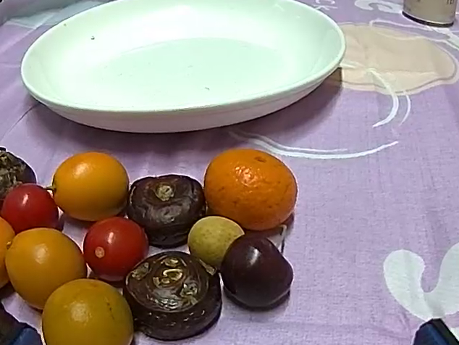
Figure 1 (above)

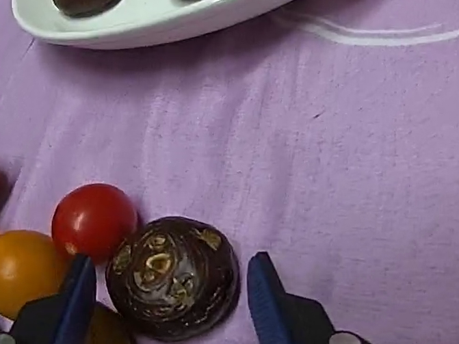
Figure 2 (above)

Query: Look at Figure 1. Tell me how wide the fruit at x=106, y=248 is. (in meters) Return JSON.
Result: {"estimate_m": 0.029}
